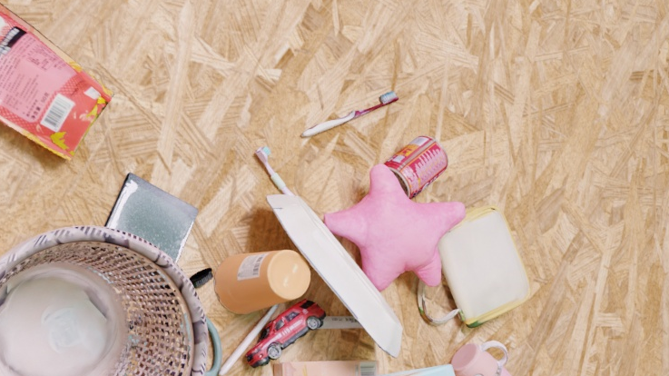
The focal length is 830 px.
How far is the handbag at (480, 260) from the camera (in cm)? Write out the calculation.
Edge pixels: (473, 209), (473, 327)
Actual span across the line of sight ≈ 17.8 cm
Span in the image = 327 - 209 = 118 px
Depth = focal length * actual span / span in the image = 830 * 17.8 / 118 = 125.2 cm
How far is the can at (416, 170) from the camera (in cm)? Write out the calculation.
Edge pixels: (398, 179), (441, 146)
Actual span across the line of sight ≈ 7.9 cm
Span in the image = sqrt((441 - 398)^2 + (179 - 146)^2) = 54 px
Depth = focal length * actual span / span in the image = 830 * 7.9 / 54 = 121.4 cm
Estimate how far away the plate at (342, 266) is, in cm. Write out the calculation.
Edge pixels: (273, 194), (401, 348)
Actual span across the line of sight ≈ 25.7 cm
Span in the image = sqrt((401 - 273)^2 + (348 - 194)^2) = 200 px
Depth = focal length * actual span / span in the image = 830 * 25.7 / 200 = 106.7 cm
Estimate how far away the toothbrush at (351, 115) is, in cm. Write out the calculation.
Edge pixels: (302, 137), (397, 94)
Actual span across the line of sight ≈ 14.9 cm
Span in the image = sqrt((397 - 302)^2 + (137 - 94)^2) = 104 px
Depth = focal length * actual span / span in the image = 830 * 14.9 / 104 = 118.9 cm
